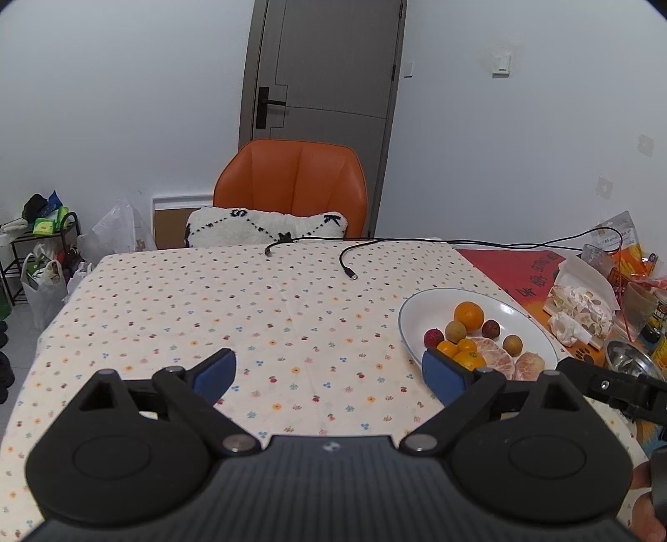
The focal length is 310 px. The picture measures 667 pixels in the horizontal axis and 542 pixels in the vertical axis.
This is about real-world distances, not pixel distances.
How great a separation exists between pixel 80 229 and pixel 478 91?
2191mm

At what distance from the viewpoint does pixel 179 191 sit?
1525 mm

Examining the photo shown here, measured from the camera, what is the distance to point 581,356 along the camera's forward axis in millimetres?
354

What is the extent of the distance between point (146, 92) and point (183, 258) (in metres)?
1.381

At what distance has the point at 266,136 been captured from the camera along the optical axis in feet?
5.037

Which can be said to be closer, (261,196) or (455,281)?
(455,281)

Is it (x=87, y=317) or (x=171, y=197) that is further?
(x=171, y=197)

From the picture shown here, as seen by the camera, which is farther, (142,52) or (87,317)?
(142,52)

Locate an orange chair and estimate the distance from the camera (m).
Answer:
(292, 184), 0.954 m

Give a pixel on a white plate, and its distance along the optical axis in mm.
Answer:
(433, 302), 390 mm

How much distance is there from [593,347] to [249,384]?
1.729 feet

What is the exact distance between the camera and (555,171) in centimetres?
76.7

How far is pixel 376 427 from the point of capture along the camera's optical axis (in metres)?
0.251

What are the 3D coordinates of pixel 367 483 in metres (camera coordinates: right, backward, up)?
(0.007, -0.048, -0.038)

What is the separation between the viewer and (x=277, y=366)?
1.001 ft

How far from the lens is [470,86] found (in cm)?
105.4

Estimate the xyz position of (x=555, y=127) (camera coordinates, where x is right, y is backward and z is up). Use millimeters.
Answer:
(732, -727, 493)

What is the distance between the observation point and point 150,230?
1.471m

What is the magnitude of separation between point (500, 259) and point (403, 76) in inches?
55.64
